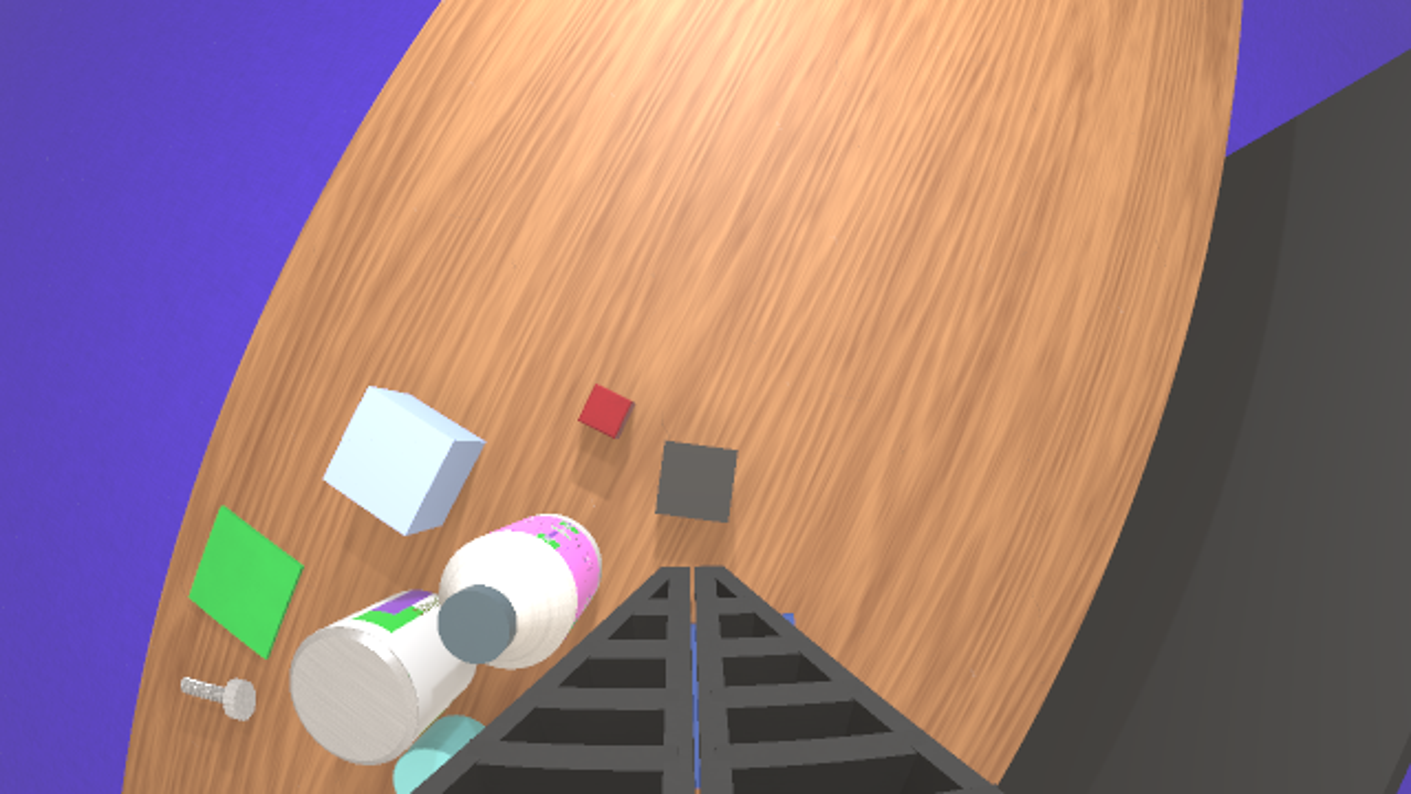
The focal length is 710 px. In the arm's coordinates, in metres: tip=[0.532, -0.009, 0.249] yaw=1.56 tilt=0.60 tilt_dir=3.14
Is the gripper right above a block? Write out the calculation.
Block: pixel (695, 481)
Spot straight below the gripper: (693, 486)
Error right in the picture: about 0.002 m
Error up in the picture: about 0.002 m
Picture right, in the arm's axes = (cos(yaw), sin(yaw)) = (cos(1.56), sin(1.56)) = (0.011, 1.000)
Picture up, in the arm's axes = (-sin(yaw), cos(yaw)) = (-1.000, 0.011)
Move = error right * picture right + error up * picture up = 0.002 * (0.011, 1.000) + 0.002 * (-1.000, 0.011) = (-0.002, 0.002) m
Target = tip + move = (0.532, -0.009) + (-0.002, 0.002) = (0.530, -0.007) m
Length of the move = sqrt((-0.002)^2 + 0.002^2) = 0.003 m
Lined up (within 0.02 m)? 0.003 < 0.02, so yes
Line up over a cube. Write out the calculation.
Cube: pixel (607, 411)
Spot straight below the gripper: (693, 486)
Error right in the picture: about -0.046 m
Error up in the picture: about 0.042 m
Picture right, in the arm's axes = (cos(yaw), sin(yaw)) = (cos(1.56), sin(1.56)) = (0.011, 1.000)
Picture up, in the arm's axes = (-sin(yaw), cos(yaw)) = (-1.000, 0.011)
Move = error right * picture right + error up * picture up = -0.046 * (0.011, 1.000) + 0.042 * (-1.000, 0.011) = (-0.043, -0.046) m
Target = tip + move = (0.532, -0.009) + (-0.043, -0.046) = (0.489, -0.055) m
Length of the move = sqrt((-0.043)^2 + (-0.046)^2) = 0.063 m
Already lined up (within 0.02 m)? 0.063 >= 0.02, so no
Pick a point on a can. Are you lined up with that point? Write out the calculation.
Can: pixel (375, 678)
Spot straight below the gripper: (693, 486)
Error right in the picture: about -0.153 m
Error up in the picture: about -0.090 m
Picture right, in the arm's axes = (cos(yaw), sin(yaw)) = (cos(1.56), sin(1.56)) = (0.011, 1.000)
Picture up, in the arm's axes = (-sin(yaw), cos(yaw)) = (-1.000, 0.011)
Move = error right * picture right + error up * picture up = -0.153 * (0.011, 1.000) + (-0.090) * (-1.000, 0.011) = (0.088, -0.154) m
Target = tip + move = (0.532, -0.009) + (0.088, -0.154) = (0.620, -0.163) m
Length of the move = sqrt(0.088^2 + (-0.154)^2) = 0.177 m
Lined up (within 0.02 m)? 0.177 >= 0.02, so no
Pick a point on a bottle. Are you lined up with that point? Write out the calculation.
Bottle: pixel (516, 592)
Spot straight below the gripper: (693, 486)
Error right in the picture: about -0.074 m
Error up in the picture: about -0.039 m
Picture right, in the arm's axes = (cos(yaw), sin(yaw)) = (cos(1.56), sin(1.56)) = (0.011, 1.000)
Picture up, in the arm's axes = (-sin(yaw), cos(yaw)) = (-1.000, 0.011)
Move = error right * picture right + error up * picture up = -0.074 * (0.011, 1.000) + (-0.039) * (-1.000, 0.011) = (0.038, -0.074) m
Target = tip + move = (0.532, -0.009) + (0.038, -0.074) = (0.570, -0.083) m
Length of the move = sqrt(0.038^2 + (-0.074)^2) = 0.083 m
Lined up (within 0.02 m)? 0.083 >= 0.02, so no
